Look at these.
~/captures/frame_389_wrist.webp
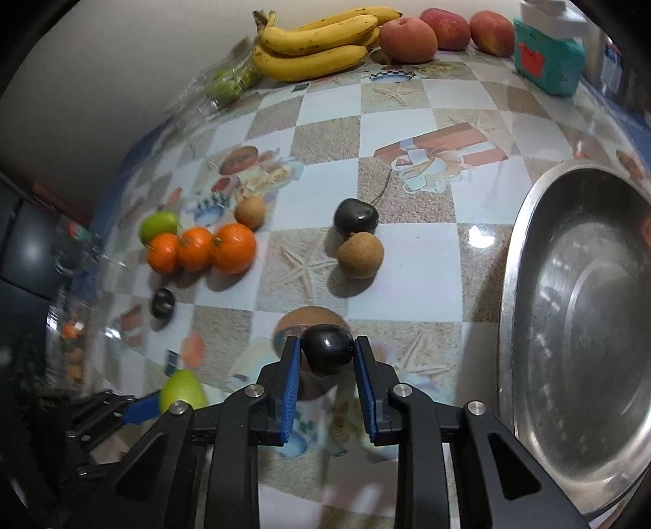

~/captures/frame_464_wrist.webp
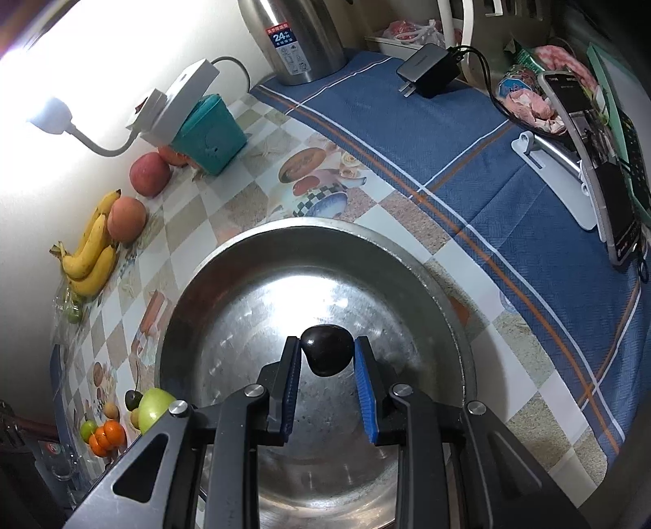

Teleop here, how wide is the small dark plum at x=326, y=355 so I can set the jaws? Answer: 26mm
